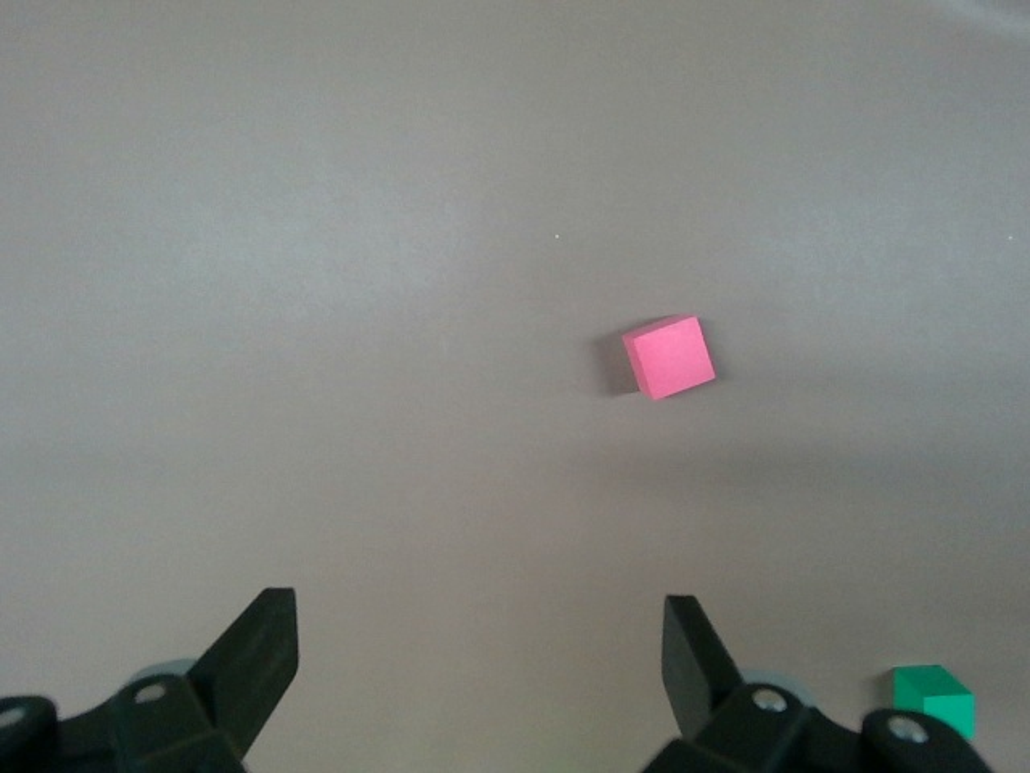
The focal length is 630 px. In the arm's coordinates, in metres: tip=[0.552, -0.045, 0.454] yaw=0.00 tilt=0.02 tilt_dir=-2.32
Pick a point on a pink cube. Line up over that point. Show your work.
Pink cube: pixel (668, 355)
Going straight down, the gripper lands at: (517, 408)
Offset right in the image ~ 0.136 m
Offset up in the image ~ 0.052 m
Image right, in the arm's axes = (cos(yaw), sin(yaw)) = (cos(0.00), sin(0.00)) = (1.000, 0.000)
Image up, in the arm's axes = (-sin(yaw), cos(yaw)) = (0.000, 1.000)
Move = offset right * image right + offset up * image up = 0.136 * (1.000, 0.000) + 0.052 * (0.000, 1.000) = (0.136, 0.052) m
Target = tip + move = (0.552, -0.045) + (0.136, 0.052) = (0.688, 0.007) m
Length of the move = sqrt(0.136**2 + 0.052**2) = 0.146 m
Lined up to begin with (within 0.02 m)? 0.146 >= 0.02, so no
